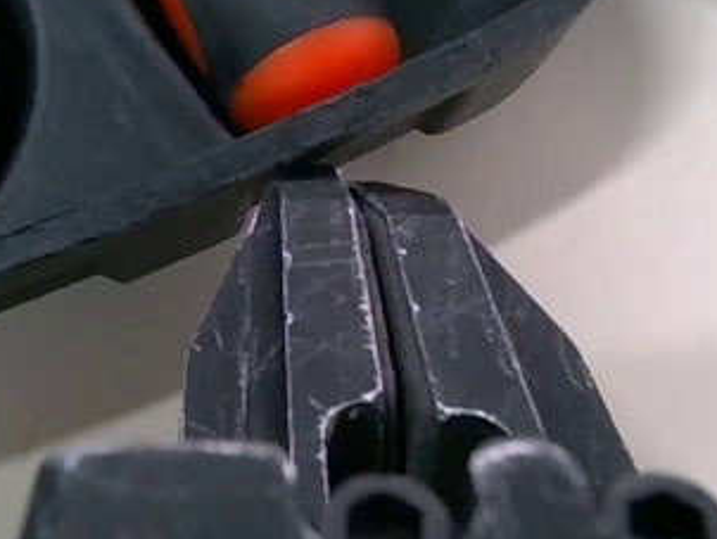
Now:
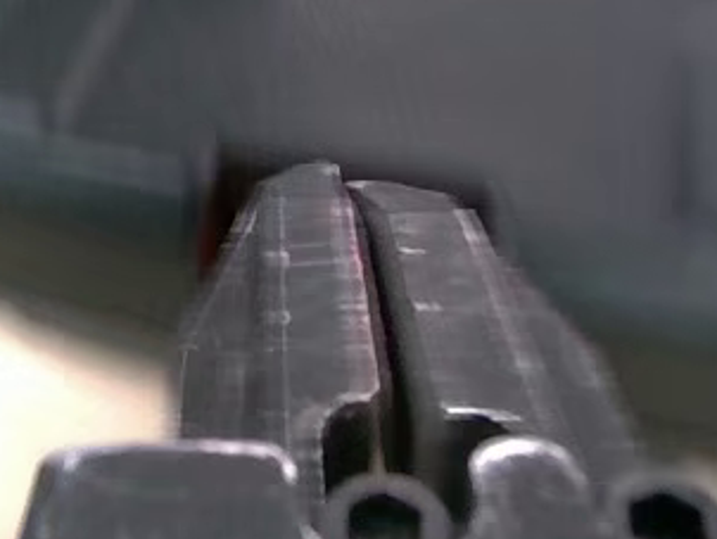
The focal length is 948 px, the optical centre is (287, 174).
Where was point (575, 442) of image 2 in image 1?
on the gripper
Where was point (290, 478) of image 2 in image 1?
on the gripper
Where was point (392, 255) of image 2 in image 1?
on the gripper
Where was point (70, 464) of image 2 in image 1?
on the gripper
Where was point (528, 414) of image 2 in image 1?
on the gripper
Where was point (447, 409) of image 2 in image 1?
on the gripper
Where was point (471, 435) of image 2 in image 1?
on the gripper
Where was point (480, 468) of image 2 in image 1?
on the gripper
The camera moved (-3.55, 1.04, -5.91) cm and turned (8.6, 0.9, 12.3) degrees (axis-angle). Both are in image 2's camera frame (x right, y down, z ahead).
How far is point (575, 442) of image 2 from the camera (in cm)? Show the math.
Same point in image 1: it moves with the camera, so can't triangulate
Estimated depth ~ 6.2 cm
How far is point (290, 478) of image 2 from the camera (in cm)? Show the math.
Same point in image 1: it moves with the camera, so can't triangulate
Estimated depth ~ 5.5 cm
